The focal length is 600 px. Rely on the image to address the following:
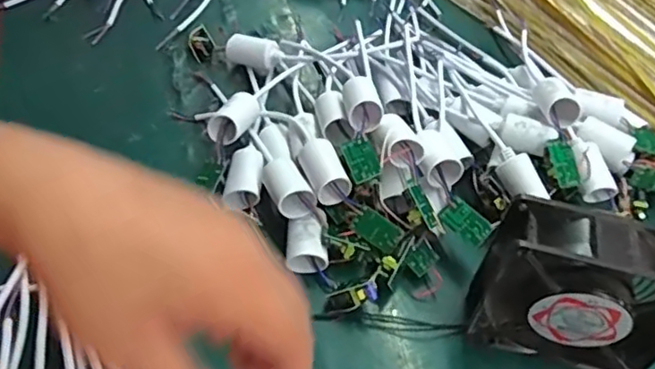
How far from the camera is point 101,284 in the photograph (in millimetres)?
225

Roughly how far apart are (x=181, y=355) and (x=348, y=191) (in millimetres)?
216

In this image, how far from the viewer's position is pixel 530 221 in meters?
0.353

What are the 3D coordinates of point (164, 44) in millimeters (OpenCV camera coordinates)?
(-160, -139, 592)

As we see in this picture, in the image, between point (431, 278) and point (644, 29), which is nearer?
point (431, 278)

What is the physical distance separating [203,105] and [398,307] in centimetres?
25.1

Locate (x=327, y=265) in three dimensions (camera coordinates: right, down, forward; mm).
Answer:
(1, 57, 435)

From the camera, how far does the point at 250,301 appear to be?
0.787 feet

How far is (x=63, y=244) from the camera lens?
0.749 ft

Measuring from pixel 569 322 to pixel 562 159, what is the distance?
0.433ft

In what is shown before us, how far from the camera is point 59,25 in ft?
1.984

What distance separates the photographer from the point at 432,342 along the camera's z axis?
420 mm

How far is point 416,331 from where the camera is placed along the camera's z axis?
1.390ft

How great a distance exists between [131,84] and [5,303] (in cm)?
23.2

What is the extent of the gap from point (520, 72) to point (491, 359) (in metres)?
0.291

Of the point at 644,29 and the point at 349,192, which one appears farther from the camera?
the point at 644,29

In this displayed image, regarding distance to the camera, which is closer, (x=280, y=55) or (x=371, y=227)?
(x=371, y=227)

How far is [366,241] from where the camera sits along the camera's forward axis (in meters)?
0.436

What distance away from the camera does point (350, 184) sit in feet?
1.422

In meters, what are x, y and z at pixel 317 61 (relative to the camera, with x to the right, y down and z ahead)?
(-0.009, -0.118, 0.563)

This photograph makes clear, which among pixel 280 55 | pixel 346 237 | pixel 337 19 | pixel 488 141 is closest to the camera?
pixel 346 237

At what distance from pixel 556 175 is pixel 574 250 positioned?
0.132 meters

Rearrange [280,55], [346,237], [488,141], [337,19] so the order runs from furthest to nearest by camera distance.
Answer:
1. [337,19]
2. [280,55]
3. [488,141]
4. [346,237]
